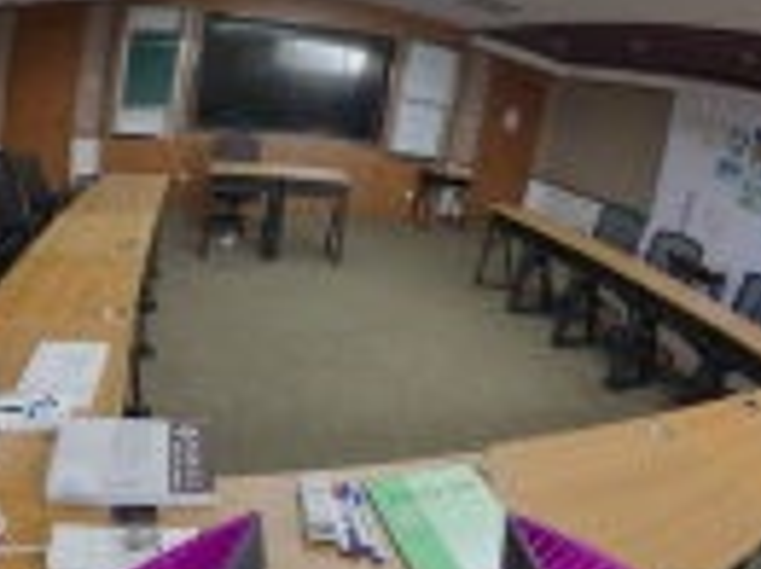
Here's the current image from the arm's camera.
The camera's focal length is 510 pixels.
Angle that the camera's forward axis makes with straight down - 72°
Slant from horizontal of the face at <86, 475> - 1°
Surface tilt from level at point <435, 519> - 1°
